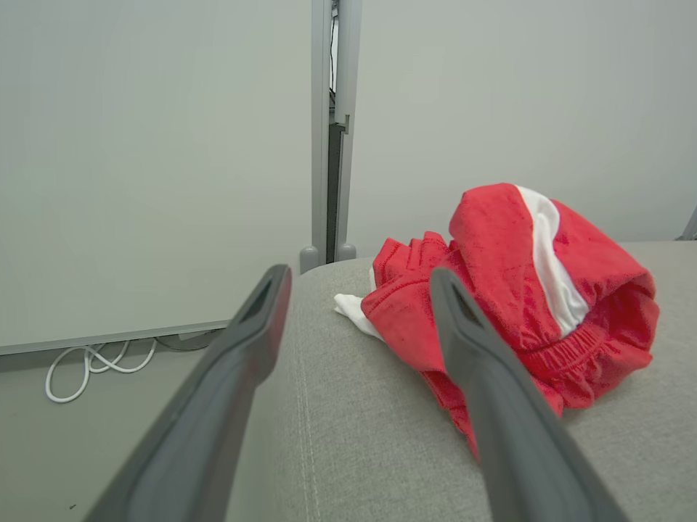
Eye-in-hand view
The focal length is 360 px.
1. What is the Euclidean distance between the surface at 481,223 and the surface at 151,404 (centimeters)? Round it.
70 cm
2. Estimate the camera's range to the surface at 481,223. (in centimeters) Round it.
21 cm
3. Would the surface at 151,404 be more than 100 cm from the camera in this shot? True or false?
false
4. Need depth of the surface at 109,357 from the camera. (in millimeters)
759 mm
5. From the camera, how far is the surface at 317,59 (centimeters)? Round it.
57 cm
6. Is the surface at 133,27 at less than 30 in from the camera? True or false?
true
